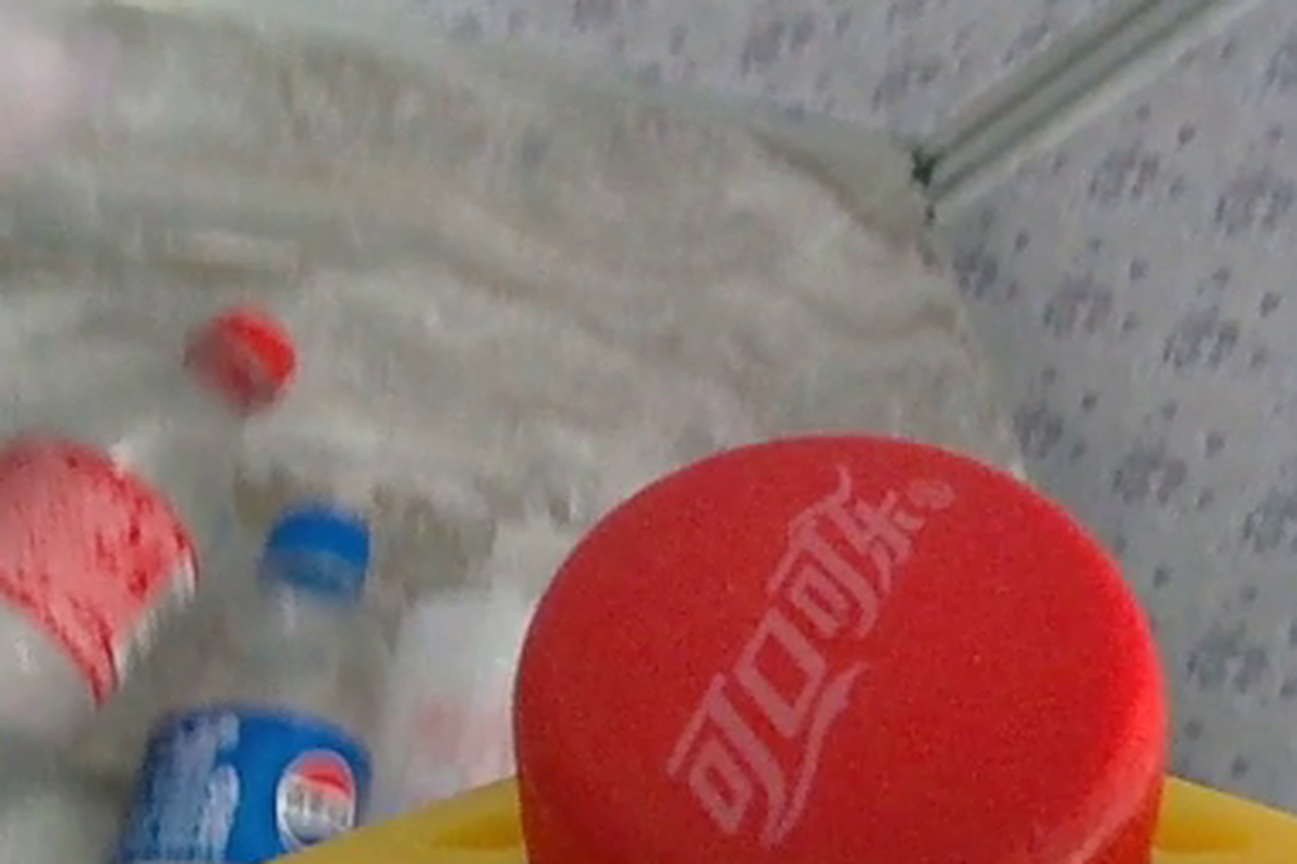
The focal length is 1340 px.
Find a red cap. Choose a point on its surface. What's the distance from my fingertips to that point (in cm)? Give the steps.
Where the fingertips would meet: at (830, 841), depth ~ 9.3 cm
Red cap: at (844, 708), depth ~ 6.2 cm
Ahead = object depth - fingertip depth = 6.2 - 9.3 = -3.1 cm
Right of the fingertips ~ 0.0 cm
Down from the fingertips ~ -1.8 cm
Straight-line distance = sqrt(ahead**2 + right**2 + down**2) = sqrt((-3.1)**2 + 0.0**2 + (-1.8)**2) = 3.6 cm
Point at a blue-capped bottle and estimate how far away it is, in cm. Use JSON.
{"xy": [254, 776], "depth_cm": 33.7}
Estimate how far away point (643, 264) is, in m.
0.625
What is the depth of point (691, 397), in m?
0.603
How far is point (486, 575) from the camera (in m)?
0.484
